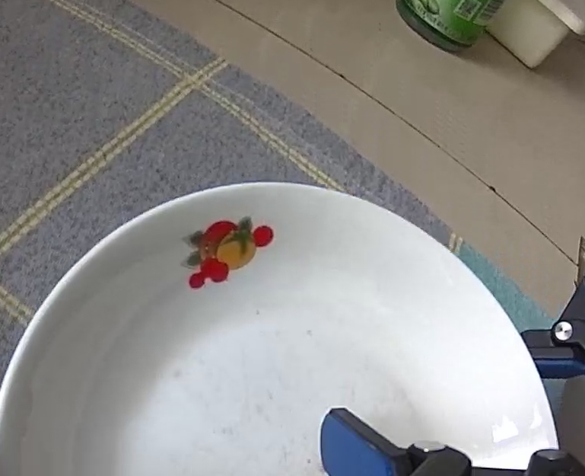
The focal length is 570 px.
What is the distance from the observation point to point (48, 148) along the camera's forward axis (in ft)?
0.744

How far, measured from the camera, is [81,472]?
0.129 m

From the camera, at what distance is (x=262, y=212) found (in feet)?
0.553

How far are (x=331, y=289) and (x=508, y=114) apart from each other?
0.288 meters

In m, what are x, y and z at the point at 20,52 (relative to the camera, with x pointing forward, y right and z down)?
(0.249, -0.131, -0.095)

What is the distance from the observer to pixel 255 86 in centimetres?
29.6

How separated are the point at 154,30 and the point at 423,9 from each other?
0.682 ft

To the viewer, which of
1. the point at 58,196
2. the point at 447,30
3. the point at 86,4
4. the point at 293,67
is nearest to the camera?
the point at 58,196

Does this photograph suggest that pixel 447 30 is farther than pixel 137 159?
Yes

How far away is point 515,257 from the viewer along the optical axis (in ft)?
1.039

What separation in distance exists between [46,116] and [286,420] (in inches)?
6.69

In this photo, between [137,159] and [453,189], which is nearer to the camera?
[137,159]

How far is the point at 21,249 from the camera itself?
19.8 centimetres

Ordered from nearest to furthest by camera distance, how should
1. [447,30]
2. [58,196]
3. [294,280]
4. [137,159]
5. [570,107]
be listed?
[294,280], [58,196], [137,159], [447,30], [570,107]

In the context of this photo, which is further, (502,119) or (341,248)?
(502,119)

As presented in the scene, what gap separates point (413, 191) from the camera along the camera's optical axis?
0.305m

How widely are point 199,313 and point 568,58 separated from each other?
1.814ft

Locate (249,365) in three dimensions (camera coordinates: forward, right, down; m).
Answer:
(0.167, -0.012, 0.038)

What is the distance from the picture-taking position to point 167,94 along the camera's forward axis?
0.269 meters

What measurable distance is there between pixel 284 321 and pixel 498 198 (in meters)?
0.215

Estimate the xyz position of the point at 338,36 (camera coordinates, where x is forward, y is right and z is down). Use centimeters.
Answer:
(36.1, 3.5, -13.3)

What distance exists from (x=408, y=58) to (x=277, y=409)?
293mm

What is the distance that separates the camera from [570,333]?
191 millimetres
